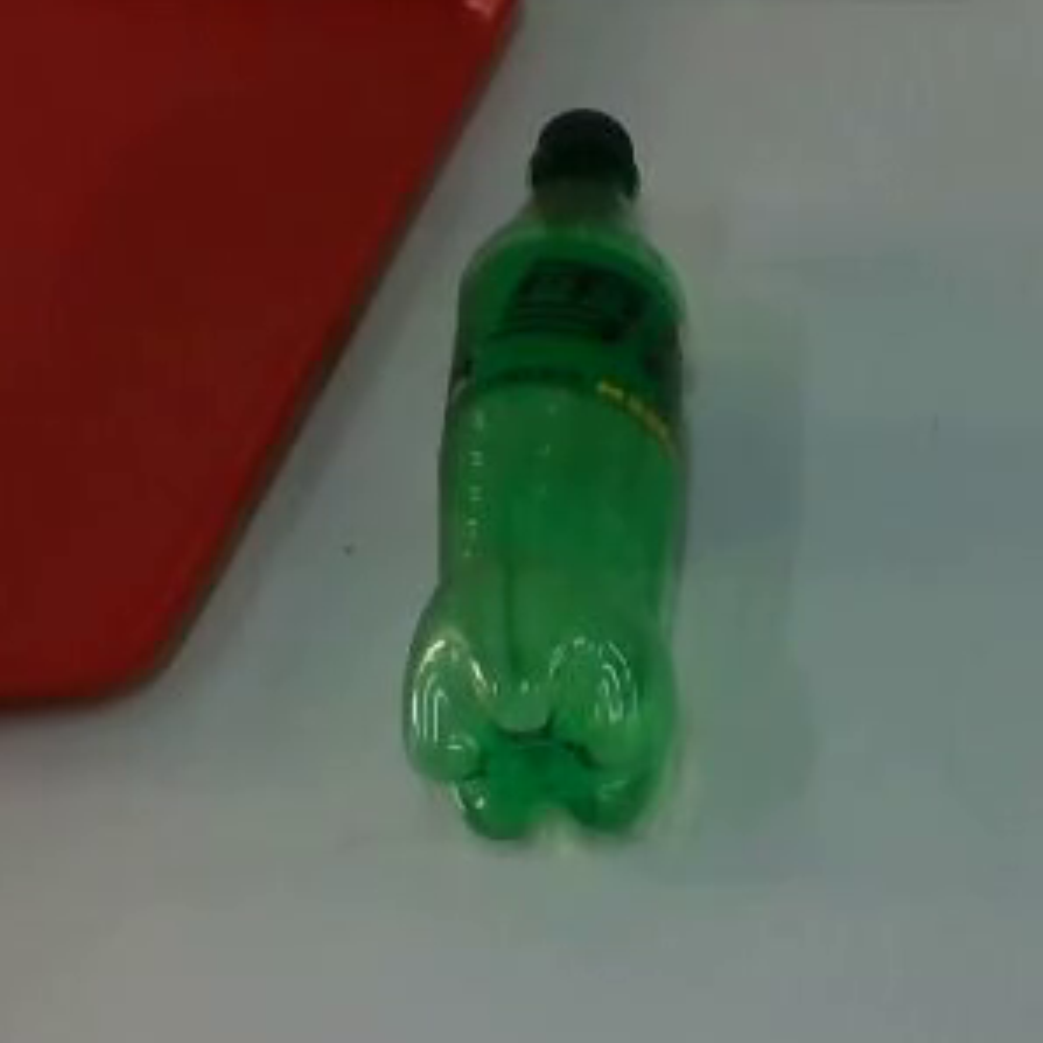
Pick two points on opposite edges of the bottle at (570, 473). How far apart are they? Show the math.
Real size ~ 5.7 cm
Opposite edges: (442, 469), (680, 477)
Apparent size = sqrt((680 - 442)**2 + (477 - 469)**2) = 238 px
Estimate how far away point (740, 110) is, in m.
0.684
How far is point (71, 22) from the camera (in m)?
0.739
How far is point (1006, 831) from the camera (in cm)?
48.9
